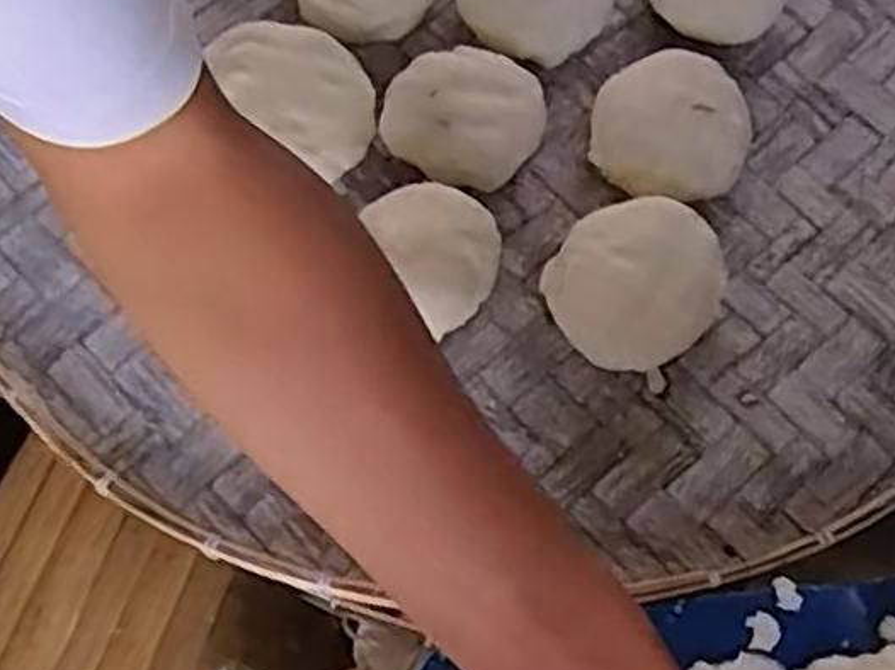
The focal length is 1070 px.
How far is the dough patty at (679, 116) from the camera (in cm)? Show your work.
Endpoints: (589, 128), (751, 128)
Actual size ~ 9.5 cm
Size in pixels = 751 - 589 = 162 px
Distance = focal length * actual size / size in pixels = 1070 * 9.5 / 162 = 62.7 cm
